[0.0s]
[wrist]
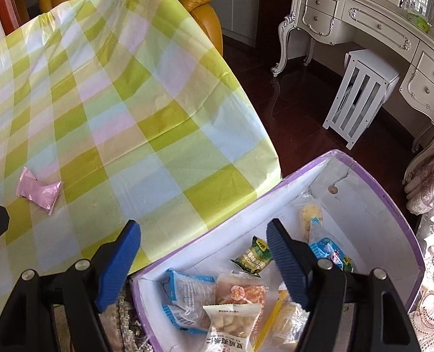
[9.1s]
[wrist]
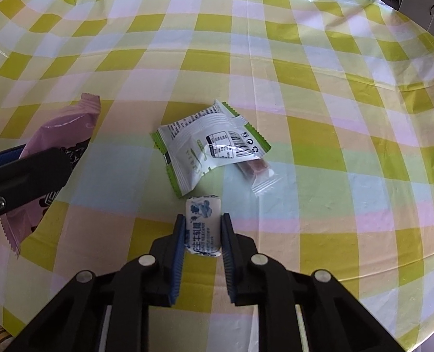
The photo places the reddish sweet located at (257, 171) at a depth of 13.9 centimetres.
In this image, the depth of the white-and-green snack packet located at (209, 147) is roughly 12.5 centimetres.
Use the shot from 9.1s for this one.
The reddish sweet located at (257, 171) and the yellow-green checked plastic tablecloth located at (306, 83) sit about 15.5 centimetres from each other.
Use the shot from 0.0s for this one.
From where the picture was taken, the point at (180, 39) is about 20.7 centimetres away.
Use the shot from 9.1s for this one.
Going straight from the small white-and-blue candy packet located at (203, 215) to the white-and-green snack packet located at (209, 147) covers 4.0 centimetres.
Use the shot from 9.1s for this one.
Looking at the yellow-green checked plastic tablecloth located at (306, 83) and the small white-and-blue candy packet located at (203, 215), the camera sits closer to the small white-and-blue candy packet.
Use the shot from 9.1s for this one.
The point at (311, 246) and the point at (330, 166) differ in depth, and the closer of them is the point at (311, 246).
